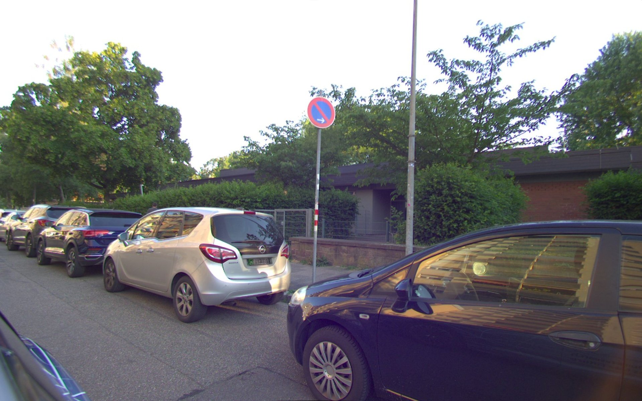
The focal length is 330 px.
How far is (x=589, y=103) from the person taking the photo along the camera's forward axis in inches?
354

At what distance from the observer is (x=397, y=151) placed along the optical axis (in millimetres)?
11554

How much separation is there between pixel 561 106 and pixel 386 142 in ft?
16.7

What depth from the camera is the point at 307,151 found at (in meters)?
15.3

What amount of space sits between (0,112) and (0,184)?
21.5m

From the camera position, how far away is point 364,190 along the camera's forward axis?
20466 millimetres

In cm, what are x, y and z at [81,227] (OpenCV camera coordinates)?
(-514, 60, 730)

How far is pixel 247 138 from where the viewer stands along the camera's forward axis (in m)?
16.1

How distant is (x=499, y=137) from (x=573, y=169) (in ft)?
17.9

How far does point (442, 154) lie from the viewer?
10.5 m

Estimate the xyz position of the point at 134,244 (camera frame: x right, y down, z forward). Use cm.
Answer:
(-305, 73, 560)

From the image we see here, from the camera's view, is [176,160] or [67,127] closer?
[67,127]

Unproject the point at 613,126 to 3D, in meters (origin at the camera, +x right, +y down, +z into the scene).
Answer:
(33.51, -8.02, 37.55)

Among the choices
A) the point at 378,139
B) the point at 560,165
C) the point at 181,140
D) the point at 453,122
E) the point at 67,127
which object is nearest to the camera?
the point at 453,122

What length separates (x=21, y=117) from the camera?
19.8 m

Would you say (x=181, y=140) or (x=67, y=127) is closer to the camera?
(x=67, y=127)

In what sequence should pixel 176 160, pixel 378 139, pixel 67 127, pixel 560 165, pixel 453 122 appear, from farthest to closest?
pixel 176 160, pixel 67 127, pixel 560 165, pixel 378 139, pixel 453 122

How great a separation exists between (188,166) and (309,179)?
15112 mm

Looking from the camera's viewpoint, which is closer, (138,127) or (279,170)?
(279,170)

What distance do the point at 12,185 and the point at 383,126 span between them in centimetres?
4534

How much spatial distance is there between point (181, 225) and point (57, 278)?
4499 mm

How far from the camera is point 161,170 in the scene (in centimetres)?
2109

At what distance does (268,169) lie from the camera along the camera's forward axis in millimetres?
15854
